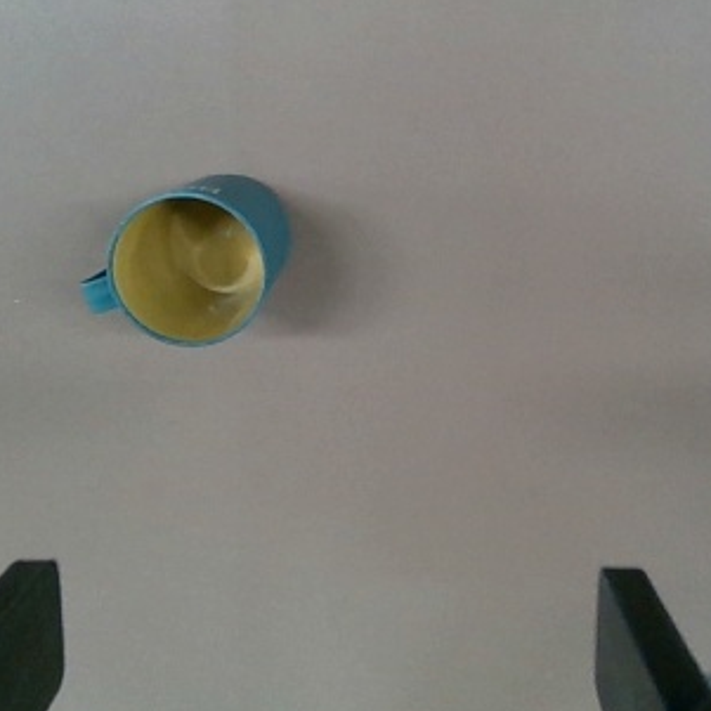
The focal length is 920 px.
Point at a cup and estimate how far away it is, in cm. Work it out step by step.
Position in the image: (199, 251)
Edge pixels: (149, 333), (240, 175)
Apparent size = sqrt((240 - 149)**2 + (333 - 175)**2) = 182 px
Physical size ~ 10.3 cm
Depth = focal length * physical size / apparent size = 920 * 10.3 / 182 = 52.1 cm
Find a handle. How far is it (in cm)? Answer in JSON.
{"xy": [100, 296], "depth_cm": 51.8}
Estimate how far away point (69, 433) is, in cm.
59.5
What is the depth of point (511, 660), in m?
0.616
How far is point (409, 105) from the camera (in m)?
0.537
